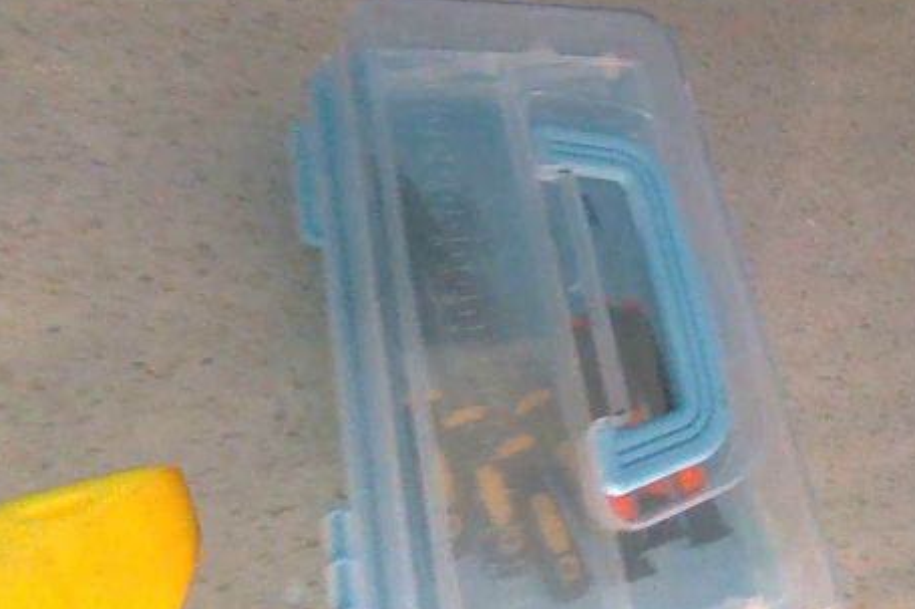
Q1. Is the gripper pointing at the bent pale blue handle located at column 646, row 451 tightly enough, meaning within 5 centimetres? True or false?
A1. false

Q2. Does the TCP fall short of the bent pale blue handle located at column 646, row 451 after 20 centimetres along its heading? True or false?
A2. false

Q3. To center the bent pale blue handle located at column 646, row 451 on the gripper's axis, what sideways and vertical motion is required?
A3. right by 2.0 centimetres, then down by 10.6 centimetres

